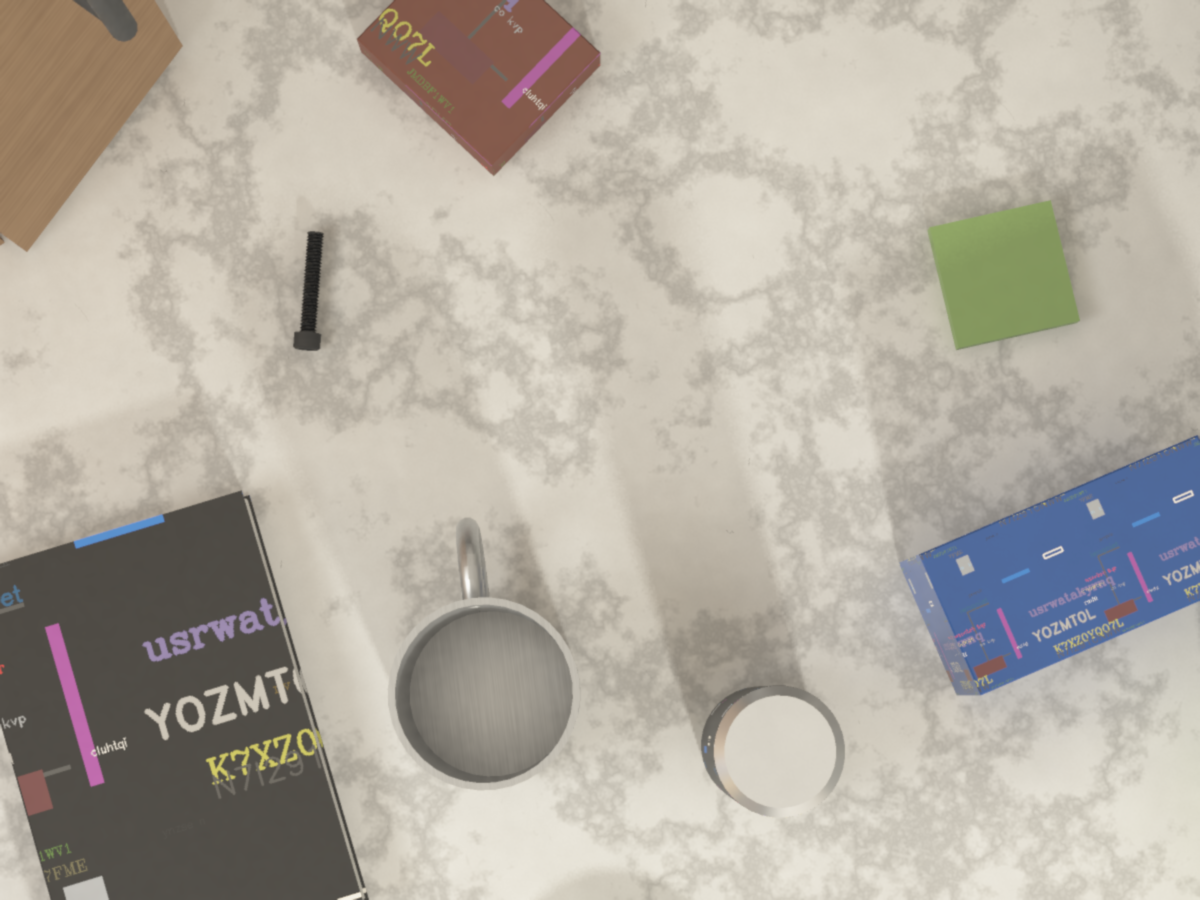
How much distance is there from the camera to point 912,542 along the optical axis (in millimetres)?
1240

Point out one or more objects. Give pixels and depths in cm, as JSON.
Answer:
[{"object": "box", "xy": [482, 67], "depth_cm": 123.0}]

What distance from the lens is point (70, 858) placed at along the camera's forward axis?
47.11 inches

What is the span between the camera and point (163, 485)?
1.240 metres

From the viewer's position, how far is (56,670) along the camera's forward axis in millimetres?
1204

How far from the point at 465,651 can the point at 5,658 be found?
203mm

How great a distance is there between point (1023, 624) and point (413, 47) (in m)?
0.374

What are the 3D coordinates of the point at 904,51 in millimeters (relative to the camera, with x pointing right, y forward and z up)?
(141, 1260, 184)

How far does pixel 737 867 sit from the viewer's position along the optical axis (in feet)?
4.023

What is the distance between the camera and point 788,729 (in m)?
1.098

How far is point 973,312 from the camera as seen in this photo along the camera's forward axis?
4.069ft

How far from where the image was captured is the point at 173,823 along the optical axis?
3.931ft

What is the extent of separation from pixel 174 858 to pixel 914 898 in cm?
33.0

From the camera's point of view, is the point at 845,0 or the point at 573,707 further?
the point at 845,0

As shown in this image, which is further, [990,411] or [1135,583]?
[990,411]

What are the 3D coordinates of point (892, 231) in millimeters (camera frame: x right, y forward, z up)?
(134, 1252, 100)

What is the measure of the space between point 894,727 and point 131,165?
432 millimetres
